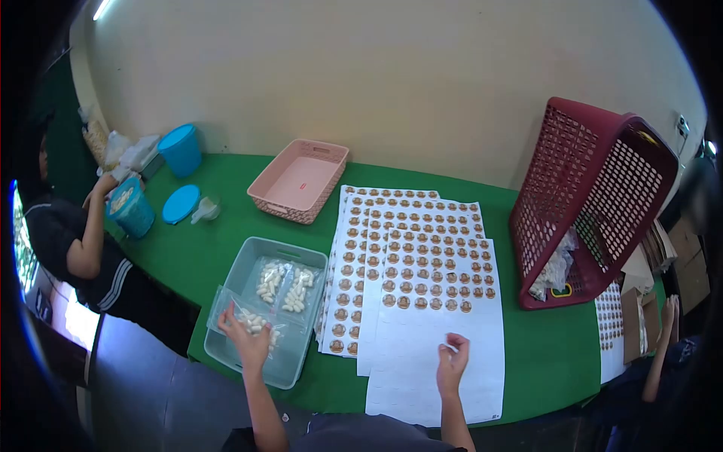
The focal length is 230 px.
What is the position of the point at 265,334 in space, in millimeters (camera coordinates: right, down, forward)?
(-181, 204, 343)

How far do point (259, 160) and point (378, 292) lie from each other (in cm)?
62.9

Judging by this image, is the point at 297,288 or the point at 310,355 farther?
the point at 297,288

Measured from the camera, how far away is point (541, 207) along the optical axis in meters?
0.45

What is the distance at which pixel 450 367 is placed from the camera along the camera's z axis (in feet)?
1.04

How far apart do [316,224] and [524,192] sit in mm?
619

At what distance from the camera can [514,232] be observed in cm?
60.7

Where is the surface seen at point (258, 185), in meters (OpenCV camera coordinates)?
(-0.337, -0.102, 0.657)

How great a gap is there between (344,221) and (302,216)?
120 millimetres

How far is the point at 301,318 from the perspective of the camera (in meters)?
0.48

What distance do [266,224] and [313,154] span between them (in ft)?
1.08

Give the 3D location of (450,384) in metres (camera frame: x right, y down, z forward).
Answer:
(0.143, 0.285, 0.304)

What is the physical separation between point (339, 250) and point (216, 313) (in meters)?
0.35

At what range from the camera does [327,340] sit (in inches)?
18.00

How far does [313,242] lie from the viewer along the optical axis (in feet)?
2.04

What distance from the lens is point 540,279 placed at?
0.50 meters

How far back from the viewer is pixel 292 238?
0.64m

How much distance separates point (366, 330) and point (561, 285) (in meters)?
0.59

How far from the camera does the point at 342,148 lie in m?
0.79
